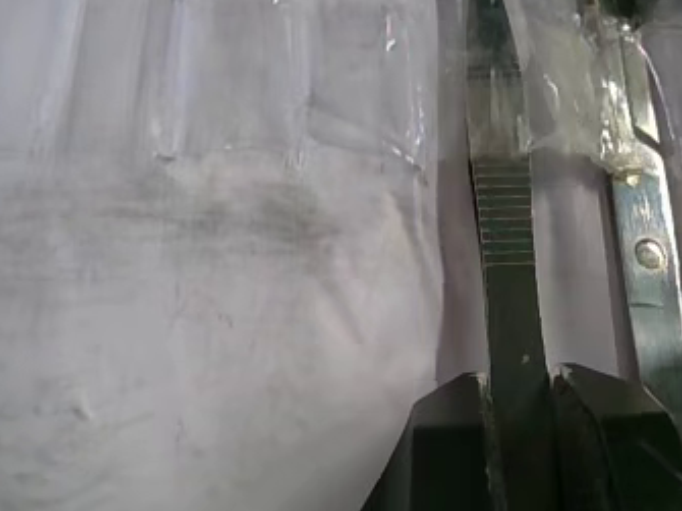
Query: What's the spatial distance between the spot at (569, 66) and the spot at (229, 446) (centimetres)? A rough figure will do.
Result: Roughly 8 cm.
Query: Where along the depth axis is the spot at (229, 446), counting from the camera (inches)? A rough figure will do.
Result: Roughly 4 in.
